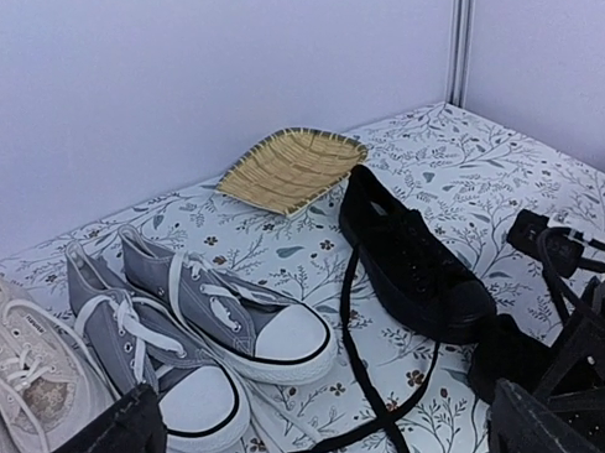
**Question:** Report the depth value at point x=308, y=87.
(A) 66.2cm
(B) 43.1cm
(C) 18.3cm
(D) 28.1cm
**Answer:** (A)

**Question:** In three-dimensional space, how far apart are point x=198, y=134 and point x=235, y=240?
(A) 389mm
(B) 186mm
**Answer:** (B)

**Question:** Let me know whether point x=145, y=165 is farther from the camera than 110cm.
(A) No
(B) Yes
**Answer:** (A)

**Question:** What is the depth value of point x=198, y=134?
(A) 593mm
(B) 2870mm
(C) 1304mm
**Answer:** (A)

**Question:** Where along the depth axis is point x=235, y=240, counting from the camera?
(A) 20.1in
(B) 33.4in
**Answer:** (A)

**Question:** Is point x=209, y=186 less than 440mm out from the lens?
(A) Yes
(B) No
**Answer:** (B)

